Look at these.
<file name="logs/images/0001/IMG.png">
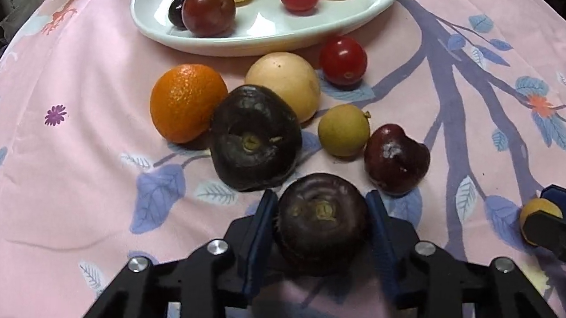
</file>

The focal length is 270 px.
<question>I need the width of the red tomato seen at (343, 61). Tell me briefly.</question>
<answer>Probably around 3.0 cm.</answer>
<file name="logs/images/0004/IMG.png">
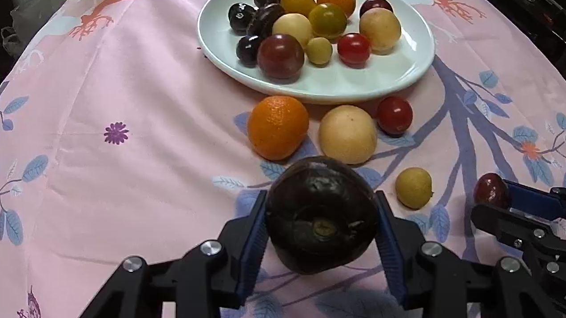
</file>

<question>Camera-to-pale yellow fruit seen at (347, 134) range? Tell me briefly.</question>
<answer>18.5 cm.</answer>
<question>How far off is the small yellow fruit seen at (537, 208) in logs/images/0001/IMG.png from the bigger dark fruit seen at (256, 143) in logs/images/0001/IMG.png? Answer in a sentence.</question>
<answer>I'd say 14.5 cm.</answer>
